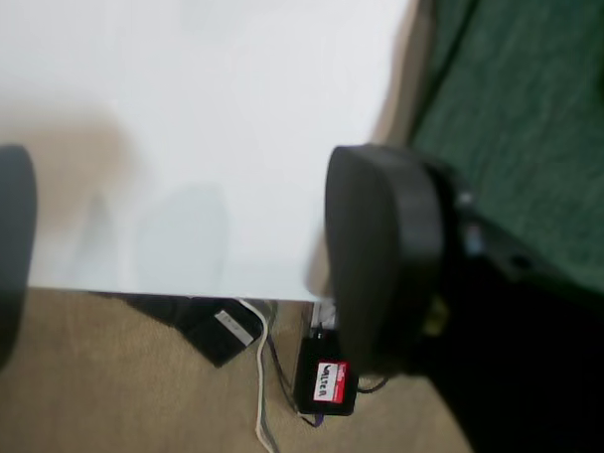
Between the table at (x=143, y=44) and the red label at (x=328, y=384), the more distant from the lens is the red label.
